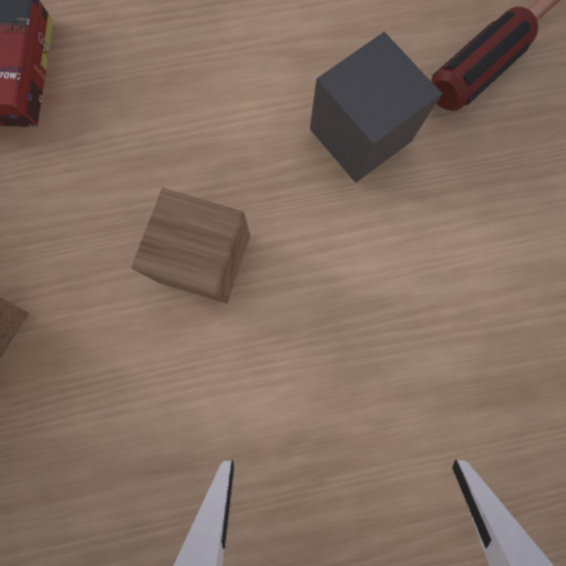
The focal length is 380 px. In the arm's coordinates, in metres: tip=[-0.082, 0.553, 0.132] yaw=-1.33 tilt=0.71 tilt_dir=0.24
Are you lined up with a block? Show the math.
Block: at (193, 246)
Where the gripper would land if lowered vertically: (321, 423)
Offset right in the image ≈ -0.059 m
Offset up in the image ≈ 0.082 m
Image right, in the arm's axes = (cos(yaw), sin(yaw)) = (cos(-1.33), sin(-1.33)) = (0.238, -0.971)
Image up, in the arm's axes = (-sin(yaw), cos(yaw)) = (0.971, 0.238)
Move = offset right * image right + offset up * image up = -0.059 * (0.238, -0.971) + 0.082 * (0.971, 0.238) = (0.066, 0.077) m
Target = tip + move = (-0.082, 0.553) + (0.066, 0.077) = (-0.016, 0.630) m
Distance to move = sqrt(0.066^2 + 0.077^2) = 0.101 m
Lined up (within 0.02 m)? 0.101 >= 0.02, so no
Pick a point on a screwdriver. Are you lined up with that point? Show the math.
Screwdriver: at (488, 55)
Where the gripper would land if lowered vertically: (321, 423)
Offset right in the image ≈ 0.088 m
Offset up in the image ≈ 0.191 m
Image right, in the arm's axes = (cos(yaw), sin(yaw)) = (cos(-1.33), sin(-1.33)) = (0.238, -0.971)
Image up, in the arm's axes = (-sin(yaw), cos(yaw)) = (0.971, 0.238)
Move = offset right * image right + offset up * image up = 0.088 * (0.238, -0.971) + 0.191 * (0.971, 0.238) = (0.206, -0.040) m
Target = tip + move = (-0.082, 0.553) + (0.206, -0.040) = (0.124, 0.513) m
Distance to move = sqrt(0.206^2 + (-0.040)^2) = 0.210 m
Lined up (within 0.02 m)? 0.210 >= 0.02, so no
